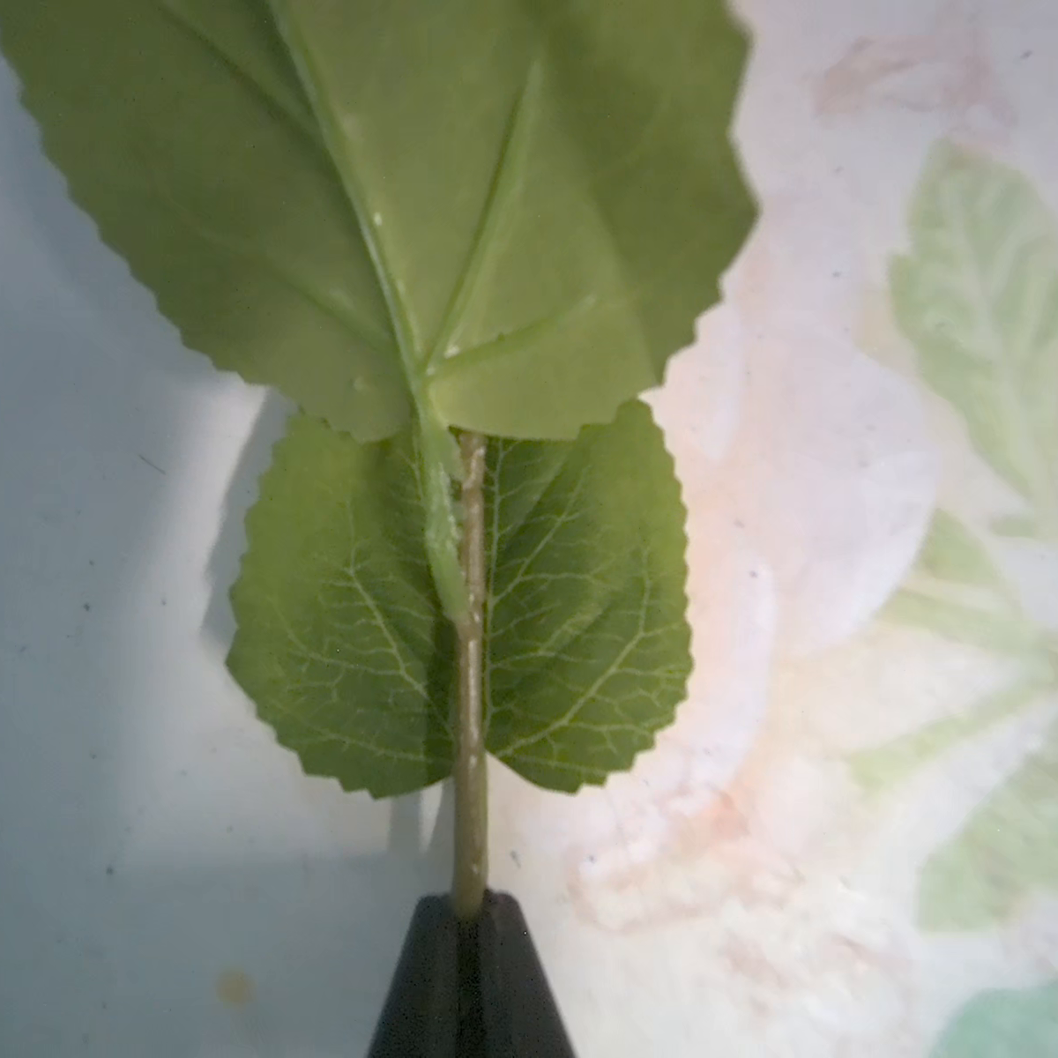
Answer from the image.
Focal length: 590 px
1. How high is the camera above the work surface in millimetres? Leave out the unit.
101
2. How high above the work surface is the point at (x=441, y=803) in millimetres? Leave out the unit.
0
